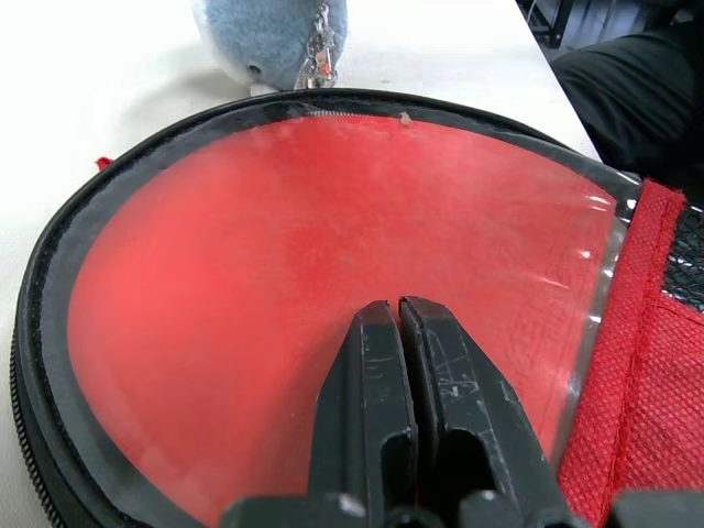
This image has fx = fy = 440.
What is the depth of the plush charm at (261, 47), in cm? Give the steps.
Actual span ≈ 6.4 cm
Endpoints: (207, 47), (342, 47)
Span in pixels = 342 − 207 = 135 px
Depth = focal length × actual span / span in pixels = 440 × 6.4 / 135 = 20.9 cm
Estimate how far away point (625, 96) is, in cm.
65.2
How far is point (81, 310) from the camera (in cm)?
10.4
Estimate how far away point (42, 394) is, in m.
0.087
